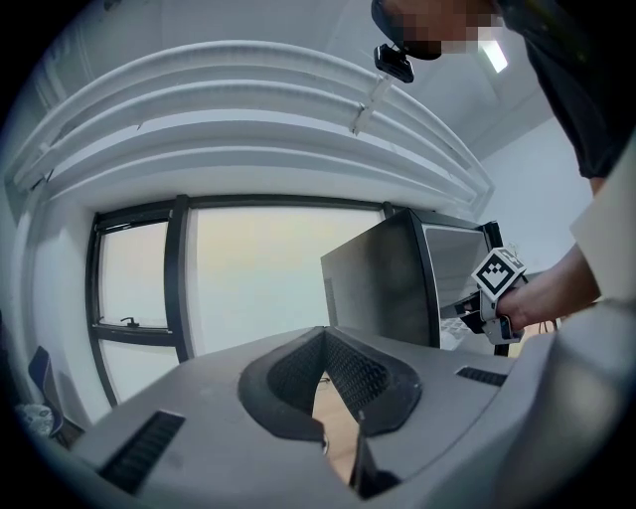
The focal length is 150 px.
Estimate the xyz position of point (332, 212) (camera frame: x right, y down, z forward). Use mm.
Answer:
(92, -335, 1179)

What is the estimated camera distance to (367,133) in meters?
0.776

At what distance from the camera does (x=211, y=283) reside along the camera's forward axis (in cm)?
79.0

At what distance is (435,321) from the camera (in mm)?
154

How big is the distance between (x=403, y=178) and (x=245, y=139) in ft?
4.160

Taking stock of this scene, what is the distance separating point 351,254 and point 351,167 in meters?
0.887

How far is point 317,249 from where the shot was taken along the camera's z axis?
1.059 metres

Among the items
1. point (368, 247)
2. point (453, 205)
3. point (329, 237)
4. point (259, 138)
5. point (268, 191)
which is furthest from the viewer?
point (453, 205)

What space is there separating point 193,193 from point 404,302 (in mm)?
1208

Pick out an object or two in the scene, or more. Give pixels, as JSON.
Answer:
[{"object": "slotted vent", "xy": [138, 448]}]

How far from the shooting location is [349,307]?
331mm

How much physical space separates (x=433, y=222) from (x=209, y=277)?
1063 mm

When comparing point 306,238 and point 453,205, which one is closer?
point 306,238

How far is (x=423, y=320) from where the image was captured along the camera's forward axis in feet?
0.520

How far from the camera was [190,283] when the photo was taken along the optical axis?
74.8cm

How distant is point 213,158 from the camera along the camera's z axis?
0.636 m

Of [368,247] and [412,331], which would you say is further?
[368,247]

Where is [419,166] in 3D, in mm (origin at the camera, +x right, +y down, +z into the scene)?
(934, -827, 1152)
